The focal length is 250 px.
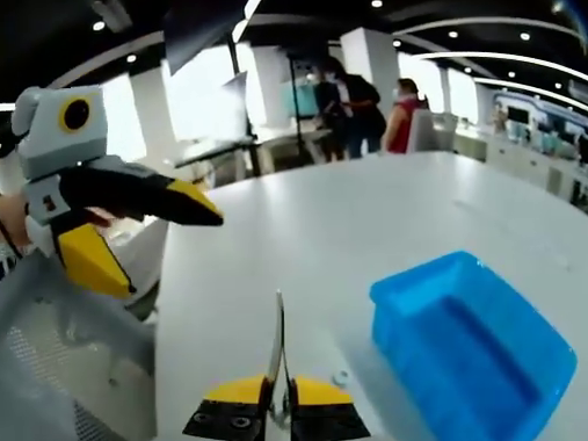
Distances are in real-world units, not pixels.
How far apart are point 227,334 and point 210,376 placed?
5.0 cm

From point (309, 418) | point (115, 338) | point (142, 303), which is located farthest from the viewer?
point (142, 303)

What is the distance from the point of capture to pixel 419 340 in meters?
0.131

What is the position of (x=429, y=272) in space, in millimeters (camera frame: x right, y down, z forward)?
(124, 42, 196)

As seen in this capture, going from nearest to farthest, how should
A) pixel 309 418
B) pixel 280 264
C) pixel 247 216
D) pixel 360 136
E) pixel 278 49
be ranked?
1. pixel 309 418
2. pixel 280 264
3. pixel 247 216
4. pixel 278 49
5. pixel 360 136

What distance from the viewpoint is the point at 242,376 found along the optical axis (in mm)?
171

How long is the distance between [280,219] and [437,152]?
3.004 ft

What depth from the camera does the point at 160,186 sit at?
0.145m

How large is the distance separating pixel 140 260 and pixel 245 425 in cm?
91.2

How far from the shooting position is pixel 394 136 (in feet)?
4.897

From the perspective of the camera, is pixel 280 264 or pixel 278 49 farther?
pixel 278 49

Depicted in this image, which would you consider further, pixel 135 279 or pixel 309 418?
pixel 135 279

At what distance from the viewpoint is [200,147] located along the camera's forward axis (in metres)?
0.908

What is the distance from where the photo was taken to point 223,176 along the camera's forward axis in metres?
2.244

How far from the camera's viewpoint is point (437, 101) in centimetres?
431.3

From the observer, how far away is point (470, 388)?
0.122 meters

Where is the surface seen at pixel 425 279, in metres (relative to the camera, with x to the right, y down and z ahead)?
(0.119, 0.048, 0.194)

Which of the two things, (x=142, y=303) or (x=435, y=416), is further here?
(x=142, y=303)

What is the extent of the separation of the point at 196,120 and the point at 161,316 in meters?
4.105

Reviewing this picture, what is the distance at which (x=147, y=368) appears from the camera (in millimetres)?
186

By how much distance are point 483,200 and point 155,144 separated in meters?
4.282

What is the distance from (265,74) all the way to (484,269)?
14.580 feet

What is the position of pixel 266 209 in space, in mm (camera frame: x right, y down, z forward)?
(-57, -23, 501)
